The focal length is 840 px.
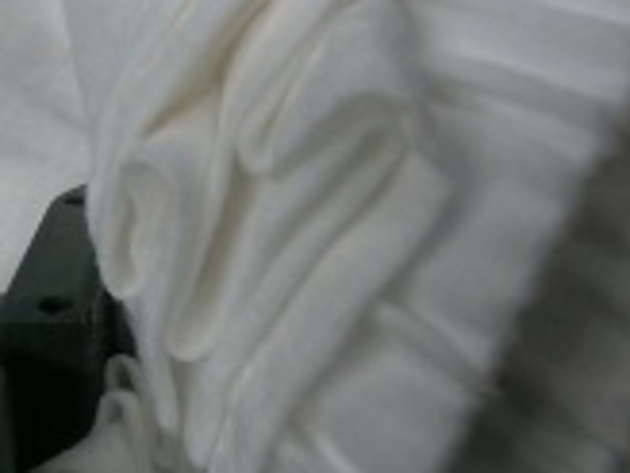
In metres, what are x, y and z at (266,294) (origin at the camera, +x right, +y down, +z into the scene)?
(-0.004, 0.004, 0.063)

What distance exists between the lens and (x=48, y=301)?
8.3cm

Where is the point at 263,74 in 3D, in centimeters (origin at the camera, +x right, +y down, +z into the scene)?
(-0.4, -1.2, 6.4)

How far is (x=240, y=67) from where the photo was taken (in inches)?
2.60

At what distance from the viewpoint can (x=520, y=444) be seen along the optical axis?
6.5cm

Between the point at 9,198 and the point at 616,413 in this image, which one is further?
the point at 9,198

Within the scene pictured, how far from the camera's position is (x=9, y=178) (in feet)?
0.377

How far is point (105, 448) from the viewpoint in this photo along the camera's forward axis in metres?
0.074

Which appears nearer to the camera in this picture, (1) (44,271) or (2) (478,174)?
(2) (478,174)

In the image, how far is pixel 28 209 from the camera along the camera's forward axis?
113mm

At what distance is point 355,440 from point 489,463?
0.46 inches

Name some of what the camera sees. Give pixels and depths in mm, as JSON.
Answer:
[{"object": "layered folds", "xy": [424, 194], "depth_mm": 58}]

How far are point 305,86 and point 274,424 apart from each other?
25mm

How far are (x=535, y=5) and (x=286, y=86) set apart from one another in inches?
0.72

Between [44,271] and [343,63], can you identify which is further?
[44,271]

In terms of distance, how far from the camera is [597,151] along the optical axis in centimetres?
5.8

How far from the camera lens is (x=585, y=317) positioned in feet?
0.216
